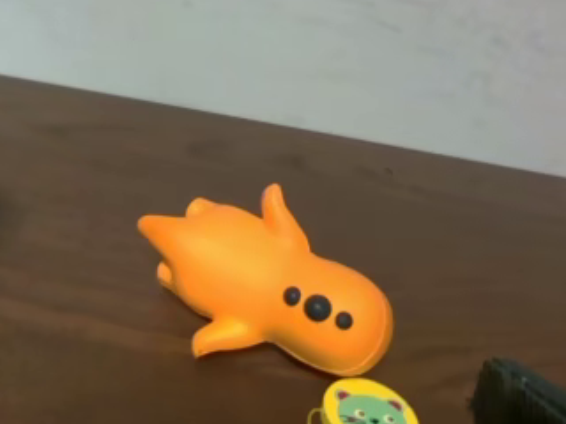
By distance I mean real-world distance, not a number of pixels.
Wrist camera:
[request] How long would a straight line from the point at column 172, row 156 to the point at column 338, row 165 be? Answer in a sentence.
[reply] Going straight from the point at column 172, row 156 to the point at column 338, row 165 covers 16.6 centimeters.
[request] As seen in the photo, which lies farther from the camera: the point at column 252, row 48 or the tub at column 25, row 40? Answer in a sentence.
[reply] This photo doesn't show any tub.
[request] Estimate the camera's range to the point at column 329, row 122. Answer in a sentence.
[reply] From where the picture was taken, the point at column 329, row 122 is about 63.4 centimeters away.
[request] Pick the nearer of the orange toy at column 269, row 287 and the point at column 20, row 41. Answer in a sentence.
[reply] Of the orange toy at column 269, row 287 and the point at column 20, row 41, nearest the camera position is the orange toy at column 269, row 287.
